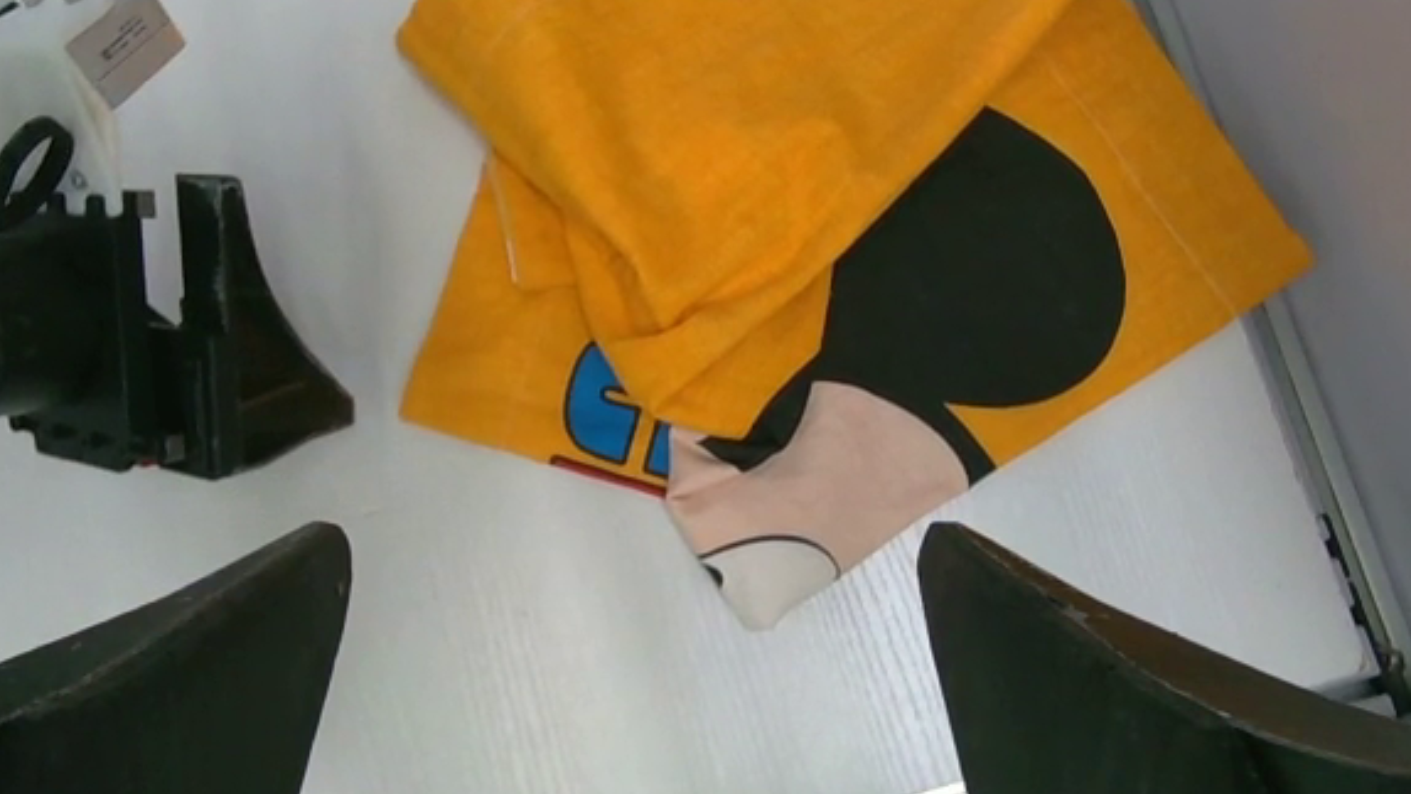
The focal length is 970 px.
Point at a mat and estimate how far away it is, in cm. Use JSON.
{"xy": [802, 129], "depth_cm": 39.8}
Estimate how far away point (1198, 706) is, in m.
0.08
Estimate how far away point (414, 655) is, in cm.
40.9
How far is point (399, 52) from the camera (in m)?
0.45
